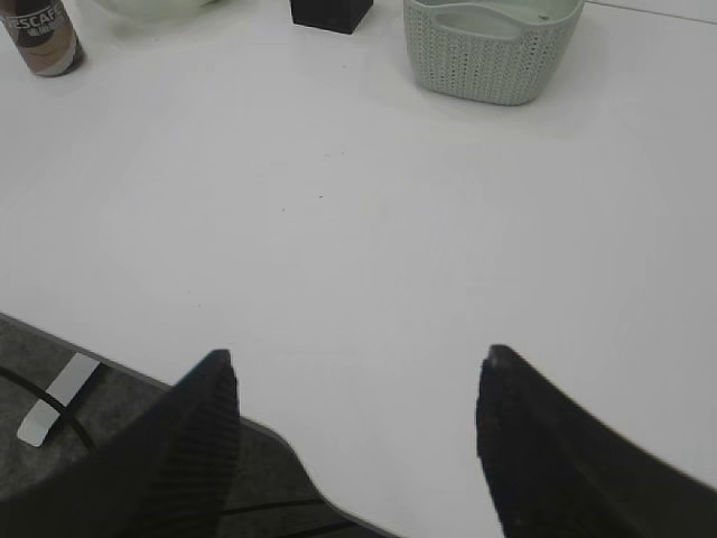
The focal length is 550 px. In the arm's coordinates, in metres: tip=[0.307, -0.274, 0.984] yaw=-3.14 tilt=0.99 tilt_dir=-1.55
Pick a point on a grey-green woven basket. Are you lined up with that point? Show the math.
Grey-green woven basket: pixel (494, 50)
Spot straight below the gripper: (359, 507)
Error right in the picture: about 0.119 m
Error up in the picture: about 0.344 m
Picture right, in the arm's axes = (cos(yaw), sin(yaw)) = (cos(-3.14), sin(-3.14)) = (-1.000, -0.002)
Picture up, in the arm's axes = (-sin(yaw), cos(yaw)) = (0.002, -1.000)
Move = error right * picture right + error up * picture up = 0.119 * (-1.000, -0.002) + 0.344 * (0.002, -1.000) = (-0.118, -0.344) m
New position = tip + move = (0.307, -0.274) + (-0.118, -0.344) = (0.189, -0.618) m
Length of the move = sqrt((-0.118)^2 + (-0.344)^2) = 0.364 m
Lined up (within 0.02 m)? 0.364 >= 0.02, so no
